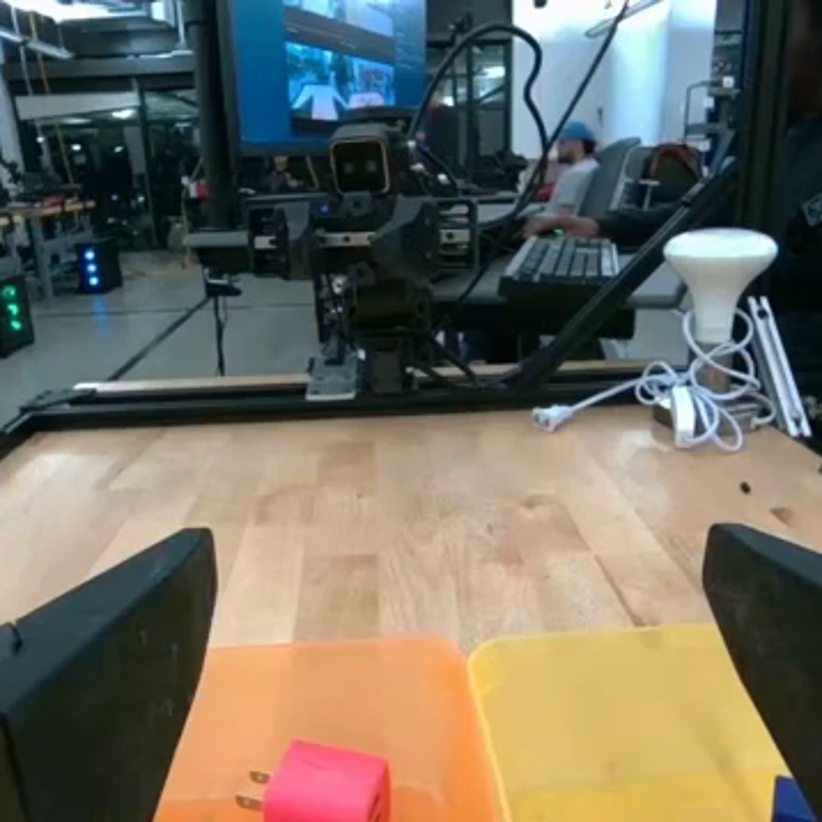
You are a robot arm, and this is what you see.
Estimate how far the red adapter at (329, 781) sits to the left or right of the gripper tips.
Answer:
Relative to the jaws, the side-to-side position of the red adapter at (329, 781) is 3.2 centimeters to the left.
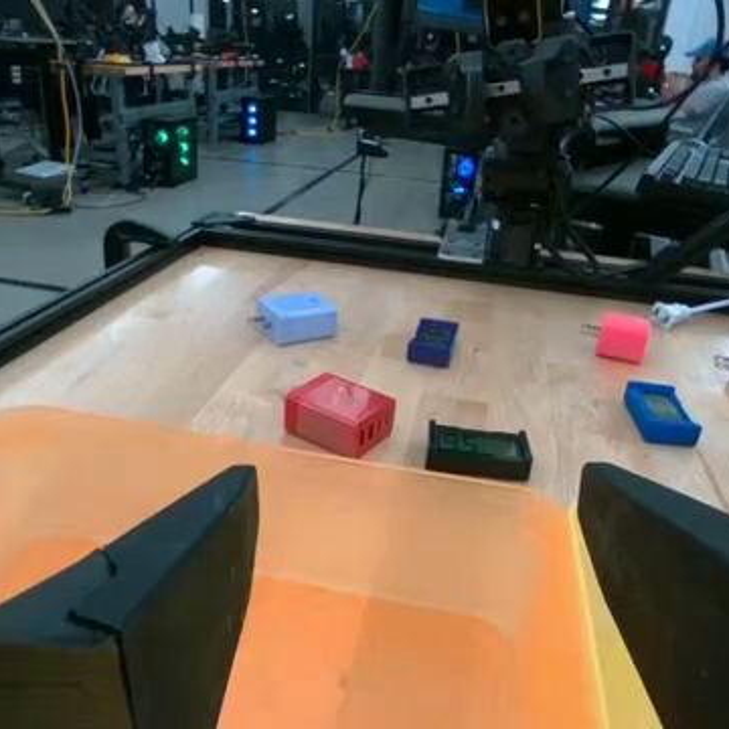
Estimate how far the blue timer at (665, 424) sits to the left or right of the gripper tips.
Answer:
Relative to the jaws, the side-to-side position of the blue timer at (665, 424) is 19.4 centimeters to the right.
